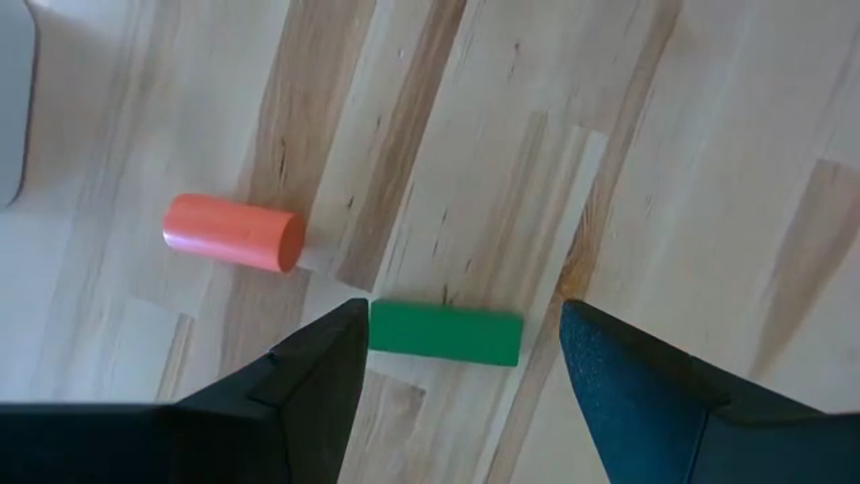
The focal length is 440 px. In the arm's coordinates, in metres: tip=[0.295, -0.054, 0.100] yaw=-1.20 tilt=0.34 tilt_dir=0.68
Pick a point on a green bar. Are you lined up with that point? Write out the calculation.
Green bar: at (446, 334)
Spot straight below the gripper: (478, 277)
Gap right in the image ≈ -0.015 m
Gap up in the image ≈ -0.027 m
Image right, in the arm's axes = (cos(yaw), sin(yaw)) = (cos(-1.20), sin(-1.20)) = (0.362, -0.932)
Image up, in the arm's axes = (-sin(yaw), cos(yaw)) = (0.932, 0.362)
Move = gap right · image right + gap up · image up = -0.015 · (0.362, -0.932) + (-0.027) · (0.932, 0.362) = (-0.031, 0.004) m
Target = tip + move = (0.295, -0.054) + (-0.031, 0.004) = (0.264, -0.050) m
Distance to move = √((-0.031)² + 0.004²) = 0.031 m
Lined up (within 0.02 m)? 0.031 ≥ 0.02, so no
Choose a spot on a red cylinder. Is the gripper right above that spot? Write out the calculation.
Red cylinder: at (231, 231)
Spot straight below the gripper: (478, 277)
Gap right in the image ≈ -0.118 m
Gap up in the image ≈ 0.023 m
Image right, in the arm's axes = (cos(yaw), sin(yaw)) = (cos(-1.20), sin(-1.20)) = (0.362, -0.932)
Image up, in the arm's axes = (-sin(yaw), cos(yaw)) = (0.932, 0.362)
Move = gap right · image right + gap up · image up = -0.118 · (0.362, -0.932) + 0.023 · (0.932, 0.362) = (-0.021, 0.118) m
Target = tip + move = (0.295, -0.054) + (-0.021, 0.118) = (0.274, 0.064) m
Distance to move = √((-0.021)² + 0.118²) = 0.120 m
Lined up (within 0.02 m)? 0.120 ≥ 0.02, so no
